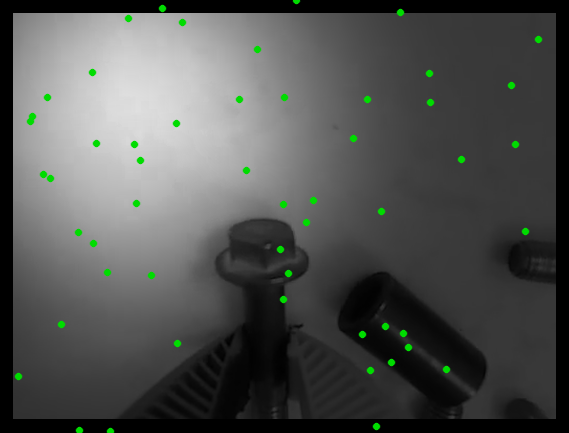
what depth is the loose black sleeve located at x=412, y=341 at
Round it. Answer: 0.11 meters
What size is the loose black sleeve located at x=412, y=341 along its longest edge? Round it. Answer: 0.04 meters
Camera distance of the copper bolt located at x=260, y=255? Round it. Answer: 0.10 meters
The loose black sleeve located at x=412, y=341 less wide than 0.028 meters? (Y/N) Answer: Y
